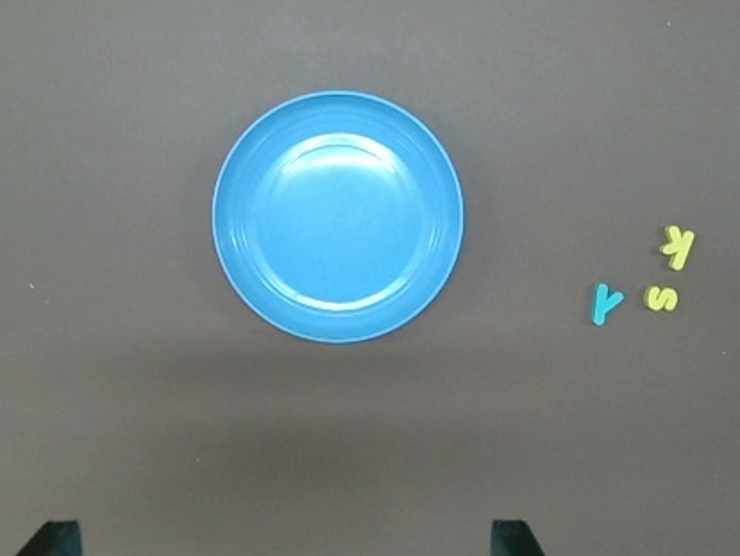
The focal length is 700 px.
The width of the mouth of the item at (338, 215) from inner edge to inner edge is 185 millimetres.
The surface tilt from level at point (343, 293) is 4°.
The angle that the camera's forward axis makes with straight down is 8°.
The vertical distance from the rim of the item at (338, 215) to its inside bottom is 15 millimetres.
